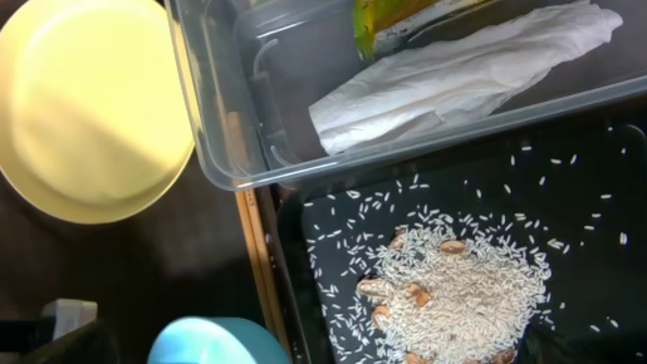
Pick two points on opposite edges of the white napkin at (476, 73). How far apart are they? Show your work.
Real size ≈ 19.7 cm
Edge pixels: (314, 125), (616, 30)
Size in the image = sqrt((616 - 314)^2 + (125 - 30)^2) = 317 px
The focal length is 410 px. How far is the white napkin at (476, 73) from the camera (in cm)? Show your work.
Depth = focal length * real size / size in the image = 410 * 19.7 / 317 = 25.5 cm
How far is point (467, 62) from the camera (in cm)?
26.5
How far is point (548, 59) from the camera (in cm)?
25.6
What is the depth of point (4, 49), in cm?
32.8
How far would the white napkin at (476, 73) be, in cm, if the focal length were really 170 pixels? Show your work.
Depth = focal length * real size / size in the image = 170 * 19.7 / 317 = 10.6 cm
